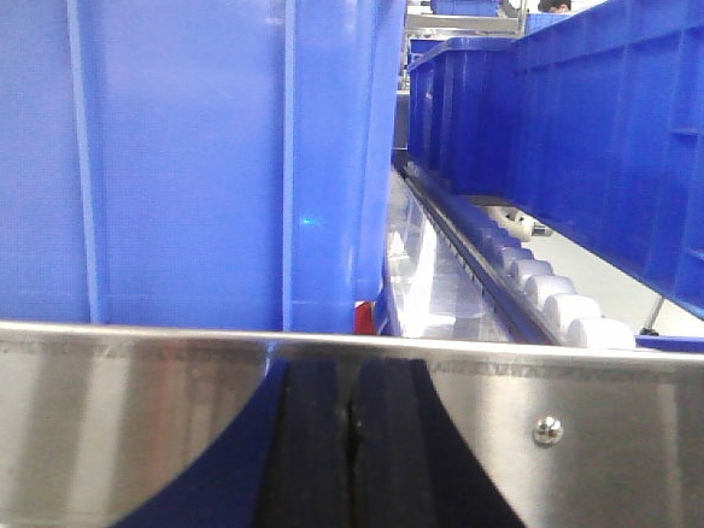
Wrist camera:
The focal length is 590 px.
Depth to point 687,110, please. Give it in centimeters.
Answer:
Its depth is about 28.8cm.
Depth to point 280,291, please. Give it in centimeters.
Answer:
Its depth is about 22.9cm.
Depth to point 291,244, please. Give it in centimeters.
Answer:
Its depth is about 22.3cm.
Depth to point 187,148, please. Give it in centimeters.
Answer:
Its depth is about 20.6cm.
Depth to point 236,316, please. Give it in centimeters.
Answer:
Its depth is about 23.1cm.
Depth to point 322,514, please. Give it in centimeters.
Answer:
Its depth is about 7.1cm.
